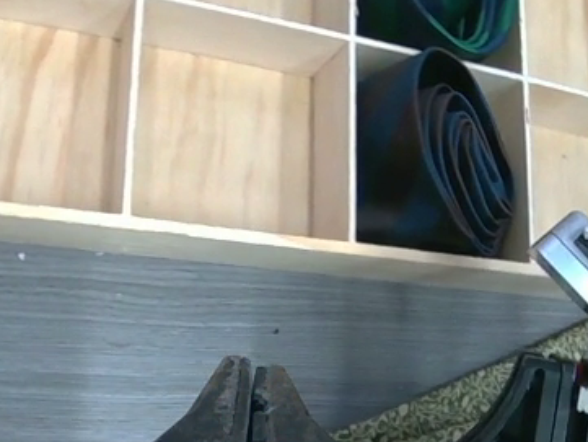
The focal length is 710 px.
- How far from the camera would you say pixel <241, 214> is? A rough figure will do. Don't use digits.
- Thirty-seven centimetres
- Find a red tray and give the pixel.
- Can't see any red tray
- What is the distance between the camera and the wooden divider tray at <59, 212>? A rough figure will do. Don't use digits.
- Twenty-nine centimetres
